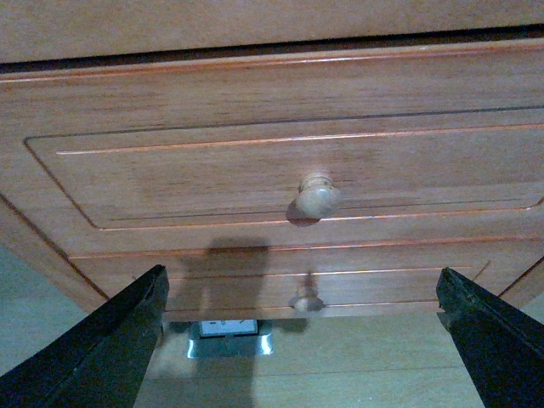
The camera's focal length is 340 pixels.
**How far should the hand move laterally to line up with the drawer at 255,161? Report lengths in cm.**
left 1.7

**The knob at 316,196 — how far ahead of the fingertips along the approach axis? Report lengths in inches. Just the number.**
2.9

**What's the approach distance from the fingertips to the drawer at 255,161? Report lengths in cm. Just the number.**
8.2

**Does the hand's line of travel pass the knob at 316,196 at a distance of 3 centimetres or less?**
yes

